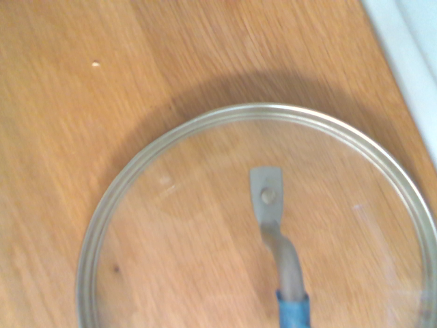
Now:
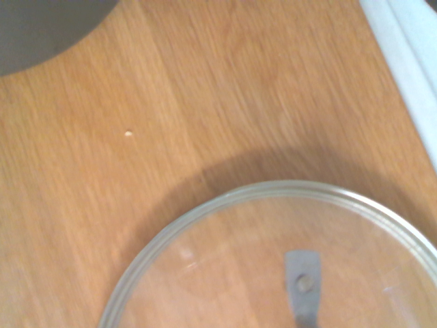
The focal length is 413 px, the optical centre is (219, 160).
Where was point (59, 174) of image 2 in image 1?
[31, 108]
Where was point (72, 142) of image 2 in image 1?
[41, 76]
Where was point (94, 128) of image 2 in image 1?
[62, 61]
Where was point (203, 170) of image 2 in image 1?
[172, 98]
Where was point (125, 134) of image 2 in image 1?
[93, 65]
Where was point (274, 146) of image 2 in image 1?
[241, 71]
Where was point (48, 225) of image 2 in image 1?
[27, 157]
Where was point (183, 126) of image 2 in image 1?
[149, 55]
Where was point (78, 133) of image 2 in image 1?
[47, 67]
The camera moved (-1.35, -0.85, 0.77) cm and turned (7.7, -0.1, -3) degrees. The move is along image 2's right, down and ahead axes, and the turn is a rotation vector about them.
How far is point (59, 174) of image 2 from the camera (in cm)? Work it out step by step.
Match in image 1: (31, 108)
Lens distortion: small
With the camera's turn undone = (31, 108) rotated by (-7.7, 0.1, 3) degrees = (35, 154)
Disparity in x = 35 − 59 = -24 px
Pixels from centre = 35 − 219 = -184 px
Depth = (focal length × move right − pixels from centre × move ahead) / disparity = (413 × (-1.35) − (-184) × 0.77) / (-24) = (-557.55 − (-141.68)) / (-24) = -415.87 / (-24) = 17.3 cm
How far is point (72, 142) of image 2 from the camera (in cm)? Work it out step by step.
Match in image 1: (41, 76)
Lens distortion: small
With the camera's turn undone = (41, 76) rotated by (-7.7, 0.1, 3) degrees = (48, 124)
Disparity in x = 48 − 72 = -24 px
Pixels from centre = 48 − 219 = -171 px
Depth = (focal length × move right − pixels from centre × move ahead) / disparity = (413 × (-1.35) − (-171) × 0.77) / (-24) = (-557.55 − (-131.67)) / (-24) = -425.88 / (-24) = 17.7 cm
